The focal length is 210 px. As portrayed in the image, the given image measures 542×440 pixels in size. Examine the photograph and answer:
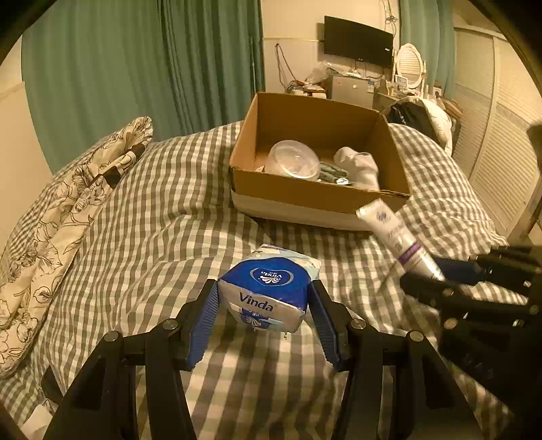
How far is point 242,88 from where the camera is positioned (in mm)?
1711

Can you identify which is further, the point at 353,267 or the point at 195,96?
the point at 195,96

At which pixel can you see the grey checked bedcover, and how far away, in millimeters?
[152,210], 289 millimeters

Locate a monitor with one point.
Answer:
[359,41]

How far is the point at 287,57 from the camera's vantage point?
1.425 m

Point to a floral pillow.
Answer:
(68, 203)

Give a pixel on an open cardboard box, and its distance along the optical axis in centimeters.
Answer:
[305, 196], 22.9 centimeters

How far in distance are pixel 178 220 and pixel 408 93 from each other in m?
2.316

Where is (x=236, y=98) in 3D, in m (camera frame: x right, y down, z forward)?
(-0.264, -1.347, 1.780)

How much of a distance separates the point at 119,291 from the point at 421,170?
0.522 meters

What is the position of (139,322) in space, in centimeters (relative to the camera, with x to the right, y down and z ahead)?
(-10.6, 7.8, 14.5)

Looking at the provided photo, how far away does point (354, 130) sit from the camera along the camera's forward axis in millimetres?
318

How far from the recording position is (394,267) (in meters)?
0.230

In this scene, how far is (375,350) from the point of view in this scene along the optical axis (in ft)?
0.189

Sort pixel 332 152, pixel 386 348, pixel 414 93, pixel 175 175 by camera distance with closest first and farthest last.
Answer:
pixel 386 348
pixel 175 175
pixel 332 152
pixel 414 93

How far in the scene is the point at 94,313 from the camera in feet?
0.682

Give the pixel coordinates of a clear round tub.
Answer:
(293, 159)

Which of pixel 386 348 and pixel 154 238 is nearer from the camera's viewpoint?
pixel 386 348

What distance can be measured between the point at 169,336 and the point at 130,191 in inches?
12.91

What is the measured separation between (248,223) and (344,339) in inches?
8.67

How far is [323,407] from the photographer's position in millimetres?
110

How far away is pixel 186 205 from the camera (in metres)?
0.277
